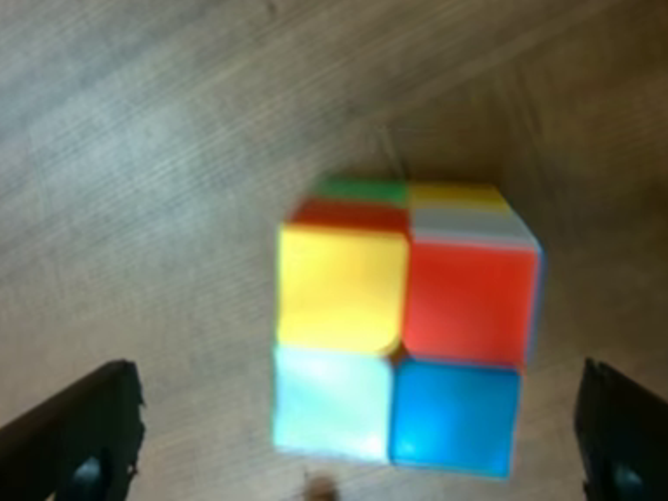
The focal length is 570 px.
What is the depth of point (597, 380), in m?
0.09
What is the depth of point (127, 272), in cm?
17.1
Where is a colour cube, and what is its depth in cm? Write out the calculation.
Pixel: (413, 258)
Edges: (281, 305), (531, 336)
Size in the image = √((531 - 281)² + (336 - 305)²) = 252 px
Real size ≈ 4.9 cm
Distance = focal length · real size / size in the image = 570 · 4.9 / 252 = 11.1 cm
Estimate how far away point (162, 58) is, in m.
0.16
